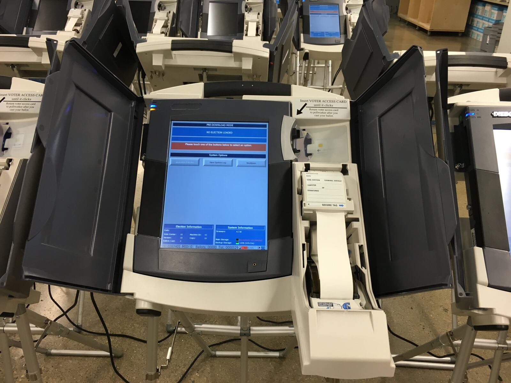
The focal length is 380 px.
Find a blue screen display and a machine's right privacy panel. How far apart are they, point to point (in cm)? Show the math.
Blue screen display: at (216, 186), depth ≈ 86.7 cm
Machine's right privacy panel: at (402, 182), depth ≈ 78.7 cm
Difference across the image ≈ 39.3 cm
Depth difference = 86.7 − 78.7 = 8.0 cm
Straight-line distance = √(difference across the image² + depth difference²) = √(39.3² + 8.0²) = 40.1 cm
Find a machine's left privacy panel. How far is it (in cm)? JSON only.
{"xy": [84, 176], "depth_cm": 78.7}
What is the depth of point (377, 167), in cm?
86.6
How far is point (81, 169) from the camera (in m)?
0.78
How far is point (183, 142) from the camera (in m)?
0.90
